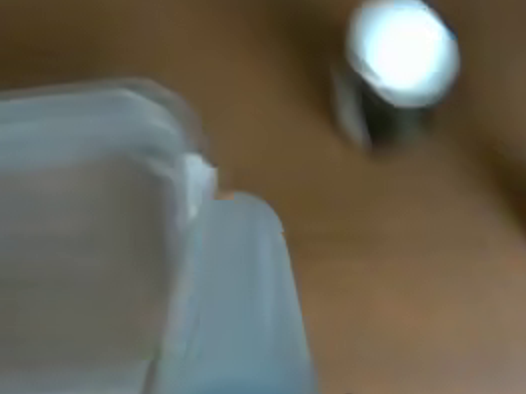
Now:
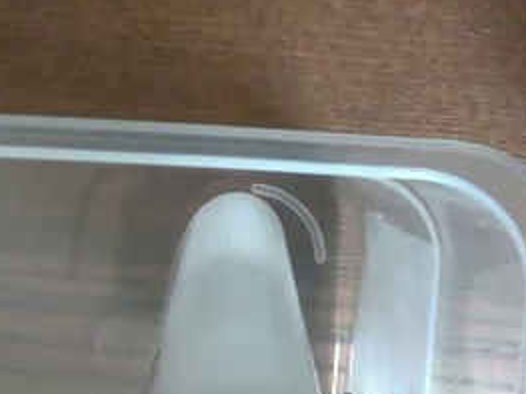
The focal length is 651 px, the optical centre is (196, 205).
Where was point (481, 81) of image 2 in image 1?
[276, 101]
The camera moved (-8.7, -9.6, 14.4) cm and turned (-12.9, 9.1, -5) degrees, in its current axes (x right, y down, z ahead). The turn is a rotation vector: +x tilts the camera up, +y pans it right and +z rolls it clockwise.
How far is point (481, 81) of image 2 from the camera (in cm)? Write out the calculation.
In image 1: (276, 101)
Lens distortion: small
With the camera's turn undone = (276, 101) rotated by (12.9, -9.1, 5) degrees = (190, -53)
Shift in x = 190 − 481 = -291 px
Pixels from centre = 190 − 196 = -6 px
Depth = (focal length × move right − pixels from centre × move ahead) ÷ shift = (651 × (-8.7) − (-6) × 14.4) ÷ (-291) = (-5663.7 − (-86.4)) ÷ (-291) = -5577.3 ÷ (-291) = 19.2 cm
